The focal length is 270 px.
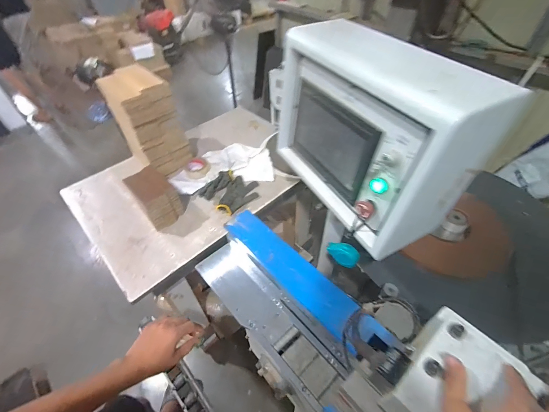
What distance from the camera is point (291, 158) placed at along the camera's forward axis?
811 millimetres

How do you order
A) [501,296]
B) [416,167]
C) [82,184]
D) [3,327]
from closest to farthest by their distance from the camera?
1. [416,167]
2. [501,296]
3. [82,184]
4. [3,327]

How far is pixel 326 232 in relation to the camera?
0.895m

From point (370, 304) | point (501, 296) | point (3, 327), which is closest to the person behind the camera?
point (370, 304)

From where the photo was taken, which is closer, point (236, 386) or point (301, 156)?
point (301, 156)

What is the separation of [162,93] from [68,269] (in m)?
1.673

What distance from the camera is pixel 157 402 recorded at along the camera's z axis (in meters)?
1.264

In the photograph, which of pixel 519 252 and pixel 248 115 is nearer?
pixel 519 252

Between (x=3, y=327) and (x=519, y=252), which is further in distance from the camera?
(x=3, y=327)

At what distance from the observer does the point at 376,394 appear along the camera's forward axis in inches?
16.65

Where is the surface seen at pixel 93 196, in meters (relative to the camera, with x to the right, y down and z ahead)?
(-0.776, -0.043, 1.163)

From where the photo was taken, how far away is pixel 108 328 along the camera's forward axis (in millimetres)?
1697

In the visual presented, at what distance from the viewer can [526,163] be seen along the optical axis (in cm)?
172.4

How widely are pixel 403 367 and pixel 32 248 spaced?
265.4cm

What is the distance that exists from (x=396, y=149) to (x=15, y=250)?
2.748 m

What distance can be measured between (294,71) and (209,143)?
865mm

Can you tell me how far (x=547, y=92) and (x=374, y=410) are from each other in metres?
2.269

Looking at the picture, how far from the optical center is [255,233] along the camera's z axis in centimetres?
85.1

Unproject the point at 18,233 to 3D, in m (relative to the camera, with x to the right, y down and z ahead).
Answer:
(-1.999, 0.213, 2.118)

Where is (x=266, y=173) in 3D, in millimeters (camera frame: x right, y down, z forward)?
(-34, -145, 1204)

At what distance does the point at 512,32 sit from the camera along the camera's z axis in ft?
5.193

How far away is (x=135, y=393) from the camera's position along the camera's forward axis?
1229 millimetres

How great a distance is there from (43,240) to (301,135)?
231.3 cm
